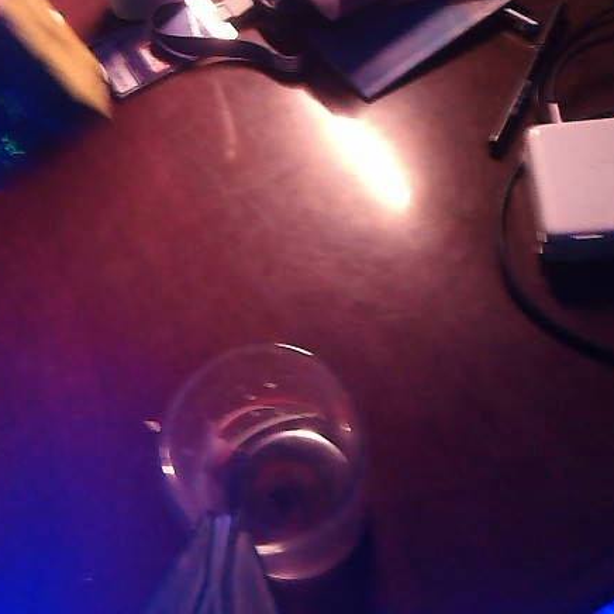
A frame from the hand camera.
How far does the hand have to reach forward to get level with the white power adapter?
10.1 in

